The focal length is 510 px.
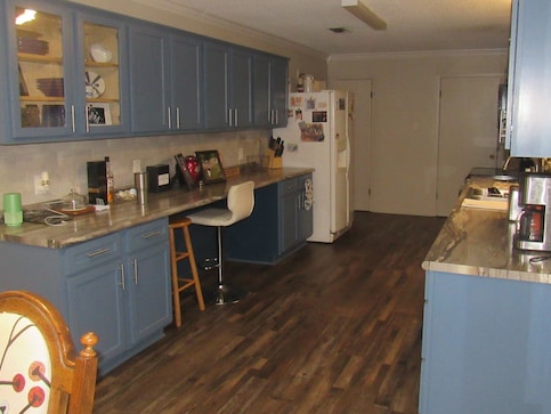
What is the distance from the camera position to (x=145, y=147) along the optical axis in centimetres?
414

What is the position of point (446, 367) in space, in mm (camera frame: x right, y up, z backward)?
(764, -716, -2273)

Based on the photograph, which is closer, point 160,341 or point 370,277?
point 160,341

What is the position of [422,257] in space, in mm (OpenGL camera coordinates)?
(1555, -529, -5340)

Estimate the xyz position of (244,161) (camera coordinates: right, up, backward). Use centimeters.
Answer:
(-33, 50, -558)

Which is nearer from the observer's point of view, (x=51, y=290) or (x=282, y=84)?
(x=51, y=290)

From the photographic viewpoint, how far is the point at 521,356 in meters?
2.13

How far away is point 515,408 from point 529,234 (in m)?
0.77

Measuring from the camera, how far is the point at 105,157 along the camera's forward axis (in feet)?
12.0

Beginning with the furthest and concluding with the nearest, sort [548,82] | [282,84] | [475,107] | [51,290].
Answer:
[475,107]
[282,84]
[51,290]
[548,82]

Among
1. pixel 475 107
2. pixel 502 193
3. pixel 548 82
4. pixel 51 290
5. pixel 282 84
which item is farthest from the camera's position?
pixel 475 107

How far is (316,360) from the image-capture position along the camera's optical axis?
3.20 meters

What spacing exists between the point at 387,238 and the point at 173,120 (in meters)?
3.22

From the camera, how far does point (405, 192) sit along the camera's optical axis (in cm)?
752

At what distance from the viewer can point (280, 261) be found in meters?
5.22

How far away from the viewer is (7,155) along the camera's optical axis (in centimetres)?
302

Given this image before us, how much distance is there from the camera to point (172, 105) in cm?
391

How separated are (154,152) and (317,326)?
1.92 m

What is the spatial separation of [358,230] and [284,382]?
378cm

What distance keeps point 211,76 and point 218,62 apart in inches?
7.0

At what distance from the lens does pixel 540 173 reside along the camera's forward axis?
7.58ft

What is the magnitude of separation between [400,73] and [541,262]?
18.2 feet

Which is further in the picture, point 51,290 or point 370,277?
point 370,277
